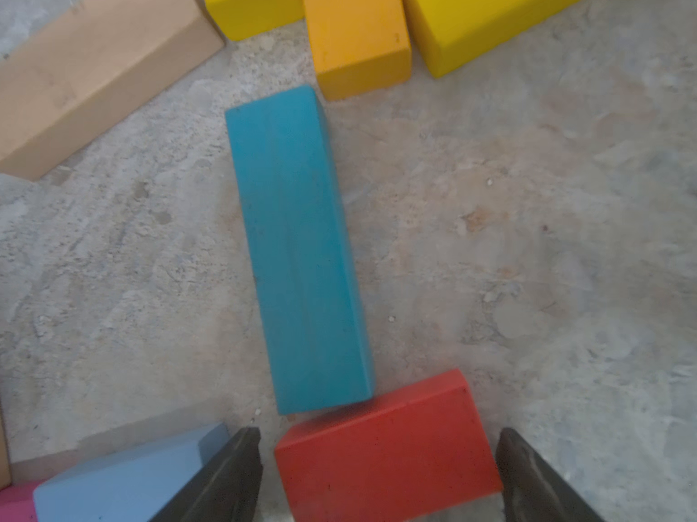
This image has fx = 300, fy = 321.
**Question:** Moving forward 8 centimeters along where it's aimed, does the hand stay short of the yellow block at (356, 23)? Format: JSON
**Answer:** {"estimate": false}

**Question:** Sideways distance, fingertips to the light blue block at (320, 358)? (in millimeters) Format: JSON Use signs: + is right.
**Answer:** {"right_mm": -17}

